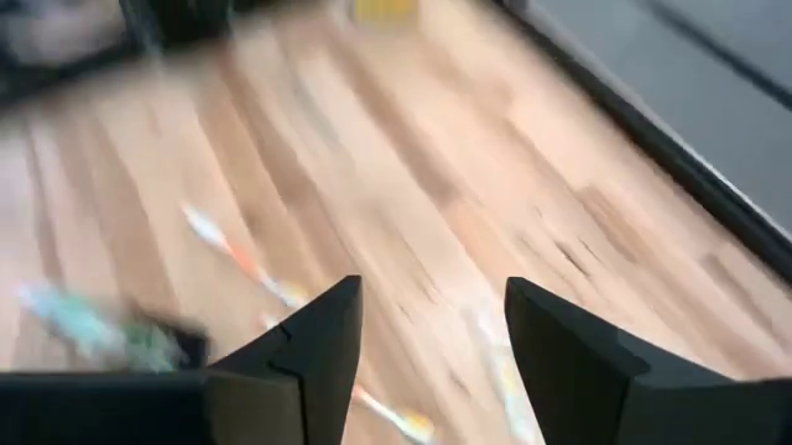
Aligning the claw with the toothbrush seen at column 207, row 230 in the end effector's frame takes 21 cm to the left and 10 cm down.
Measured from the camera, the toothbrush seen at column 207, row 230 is 42 cm away.
